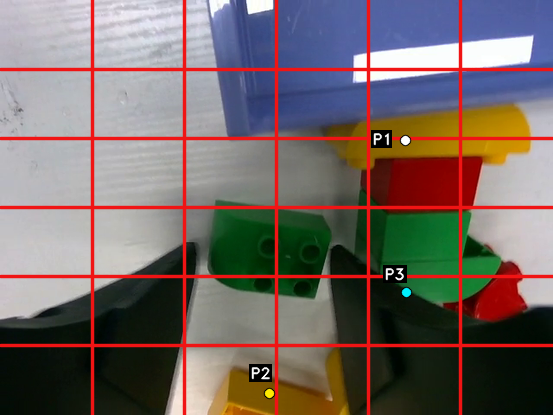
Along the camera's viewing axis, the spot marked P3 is 9 centimeters out.
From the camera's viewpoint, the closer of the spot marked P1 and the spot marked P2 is the spot marked P1.
